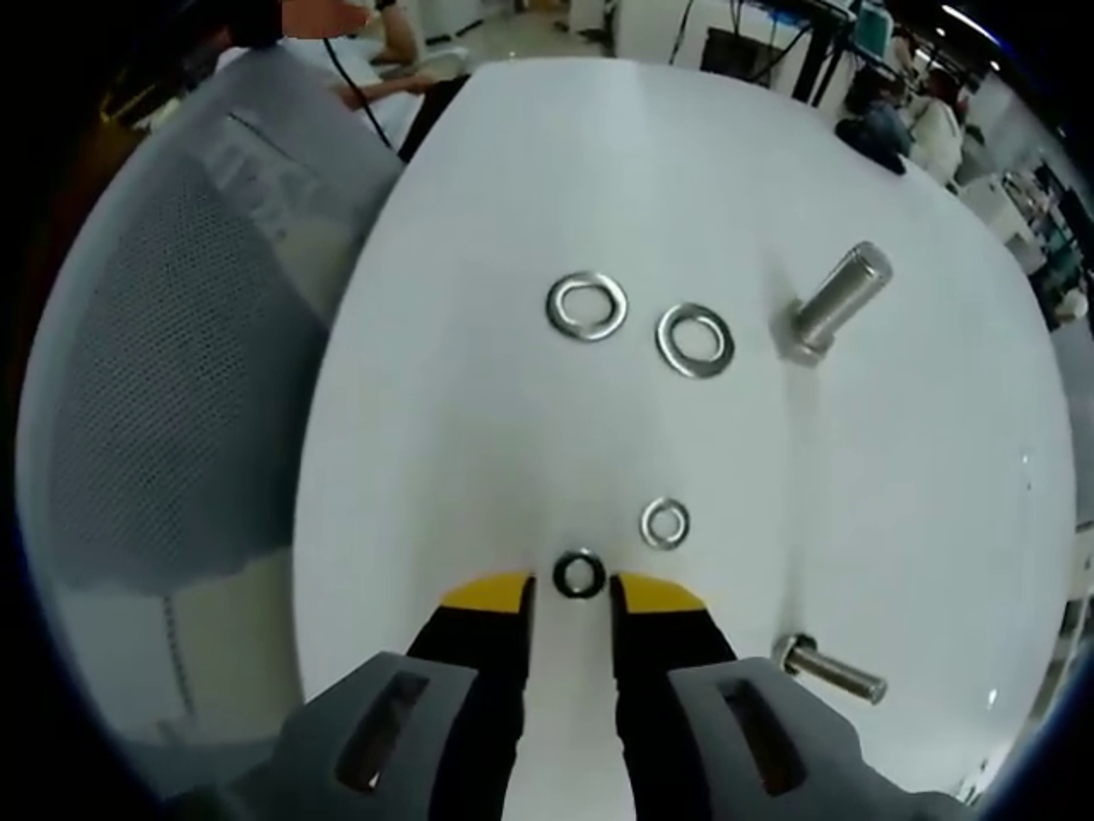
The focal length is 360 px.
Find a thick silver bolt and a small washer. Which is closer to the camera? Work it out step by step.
Thick silver bolt: at (795, 654), depth ≈ 9.8 cm
Small washer: at (590, 332), depth ≈ 14.8 cm
Compare the depths: 9.8 < 14.8
Answer: thick silver bolt
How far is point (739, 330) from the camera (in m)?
0.147
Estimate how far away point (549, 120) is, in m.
0.205
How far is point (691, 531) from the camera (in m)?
0.124
